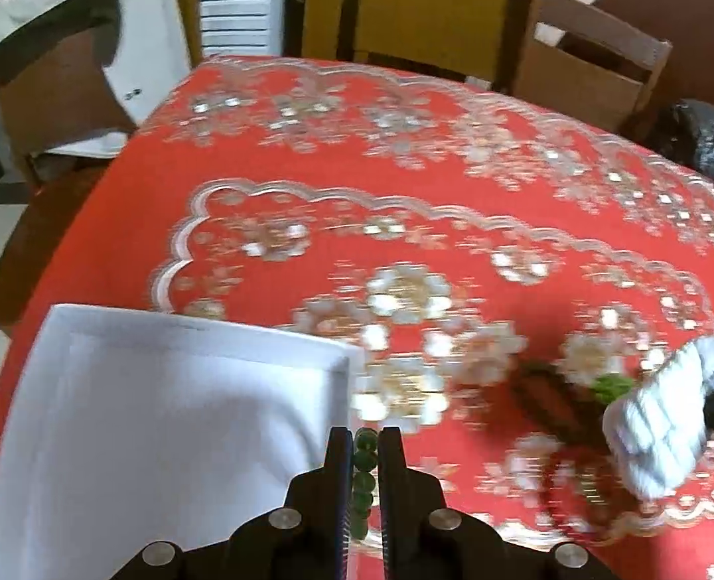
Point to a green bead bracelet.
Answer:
(361, 478)

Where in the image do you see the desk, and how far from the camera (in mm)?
[433,168], 387 mm

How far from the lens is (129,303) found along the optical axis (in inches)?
10.41

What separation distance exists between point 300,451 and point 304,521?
0.500 ft

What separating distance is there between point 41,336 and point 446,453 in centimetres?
27.2

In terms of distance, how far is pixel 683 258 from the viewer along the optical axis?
38.7 centimetres

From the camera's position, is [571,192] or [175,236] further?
[571,192]

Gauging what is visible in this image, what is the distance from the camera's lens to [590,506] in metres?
0.215

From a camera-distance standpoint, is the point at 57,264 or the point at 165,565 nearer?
the point at 165,565

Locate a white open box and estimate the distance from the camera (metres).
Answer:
[154,420], 0.215 metres

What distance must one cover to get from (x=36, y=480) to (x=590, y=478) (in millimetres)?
373

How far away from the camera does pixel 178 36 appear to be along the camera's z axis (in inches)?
29.04

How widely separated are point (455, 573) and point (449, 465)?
17.7cm

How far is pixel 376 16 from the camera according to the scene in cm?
78.1

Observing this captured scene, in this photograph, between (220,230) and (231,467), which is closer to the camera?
(231,467)

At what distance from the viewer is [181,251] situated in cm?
29.5

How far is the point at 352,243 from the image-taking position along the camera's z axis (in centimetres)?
31.7

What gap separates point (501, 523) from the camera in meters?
0.207

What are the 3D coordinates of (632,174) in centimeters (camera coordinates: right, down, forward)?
(38.9, -17.7, 47.0)

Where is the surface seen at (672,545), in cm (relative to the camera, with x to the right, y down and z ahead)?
(24.7, 19.0, 19.7)
